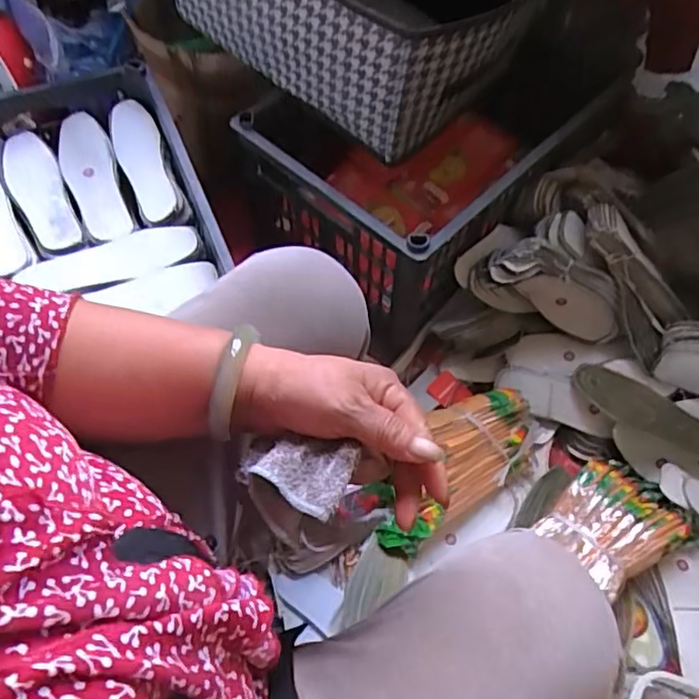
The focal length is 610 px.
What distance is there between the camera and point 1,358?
1.141ft

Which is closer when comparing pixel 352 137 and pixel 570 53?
pixel 352 137

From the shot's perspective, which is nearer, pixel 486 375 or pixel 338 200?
pixel 338 200

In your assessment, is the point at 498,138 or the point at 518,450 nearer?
the point at 518,450

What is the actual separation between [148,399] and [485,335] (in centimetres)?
60.3

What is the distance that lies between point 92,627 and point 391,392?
0.200m

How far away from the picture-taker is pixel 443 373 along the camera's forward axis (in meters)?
0.900

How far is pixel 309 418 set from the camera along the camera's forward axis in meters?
0.350

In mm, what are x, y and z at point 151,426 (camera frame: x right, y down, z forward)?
(-124, 48, 380)

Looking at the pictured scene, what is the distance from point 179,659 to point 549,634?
202mm

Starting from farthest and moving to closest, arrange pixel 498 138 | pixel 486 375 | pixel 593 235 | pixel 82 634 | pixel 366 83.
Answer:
pixel 498 138
pixel 486 375
pixel 593 235
pixel 366 83
pixel 82 634

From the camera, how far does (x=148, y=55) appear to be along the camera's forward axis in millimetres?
981

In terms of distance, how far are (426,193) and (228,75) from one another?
14.20 inches

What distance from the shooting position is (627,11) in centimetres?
86.3

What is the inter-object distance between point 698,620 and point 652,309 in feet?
1.345

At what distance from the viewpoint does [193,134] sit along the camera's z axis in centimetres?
102.6

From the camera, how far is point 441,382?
89.2 cm

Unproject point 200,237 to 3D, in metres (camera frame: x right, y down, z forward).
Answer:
(-0.192, -0.145, 0.788)

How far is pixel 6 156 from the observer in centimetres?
89.3

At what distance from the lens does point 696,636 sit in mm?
721

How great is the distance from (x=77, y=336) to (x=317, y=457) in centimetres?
15.9

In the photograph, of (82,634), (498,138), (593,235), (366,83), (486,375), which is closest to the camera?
(82,634)

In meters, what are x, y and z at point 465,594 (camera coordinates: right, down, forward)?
(0.068, 0.143, 0.352)
